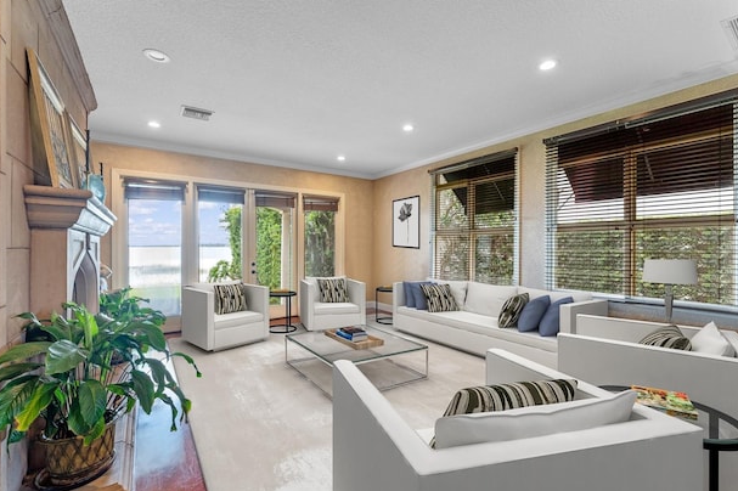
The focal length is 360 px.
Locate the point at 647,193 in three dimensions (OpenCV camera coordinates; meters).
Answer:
(2.62, -0.49, 3.38)

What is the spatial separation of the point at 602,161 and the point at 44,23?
4.58 meters

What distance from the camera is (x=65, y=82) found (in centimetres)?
255

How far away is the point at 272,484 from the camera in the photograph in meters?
1.85

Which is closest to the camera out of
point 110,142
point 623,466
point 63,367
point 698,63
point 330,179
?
point 623,466

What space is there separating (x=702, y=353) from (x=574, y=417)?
1437mm

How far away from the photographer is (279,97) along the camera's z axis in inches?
137

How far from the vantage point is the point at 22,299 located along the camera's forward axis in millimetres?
1634

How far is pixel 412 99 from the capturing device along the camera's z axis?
139 inches

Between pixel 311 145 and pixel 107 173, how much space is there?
260 cm

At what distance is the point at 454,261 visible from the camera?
214 inches

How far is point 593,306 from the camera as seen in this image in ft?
11.3

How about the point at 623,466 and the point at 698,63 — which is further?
the point at 698,63

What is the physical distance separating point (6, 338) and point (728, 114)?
4828 mm

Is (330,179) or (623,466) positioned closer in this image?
(623,466)

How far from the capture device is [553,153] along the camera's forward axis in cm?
411

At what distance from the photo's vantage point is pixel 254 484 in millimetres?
1850

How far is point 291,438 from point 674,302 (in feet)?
11.2

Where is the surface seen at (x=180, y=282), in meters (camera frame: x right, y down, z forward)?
(-2.65, 0.52, 5.06)

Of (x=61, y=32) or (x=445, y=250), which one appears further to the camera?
(x=445, y=250)

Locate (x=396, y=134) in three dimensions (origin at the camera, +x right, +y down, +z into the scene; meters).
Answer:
(0.36, -1.42, 4.62)

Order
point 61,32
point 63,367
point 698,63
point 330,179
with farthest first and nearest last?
point 330,179, point 698,63, point 61,32, point 63,367

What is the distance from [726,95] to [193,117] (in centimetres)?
488
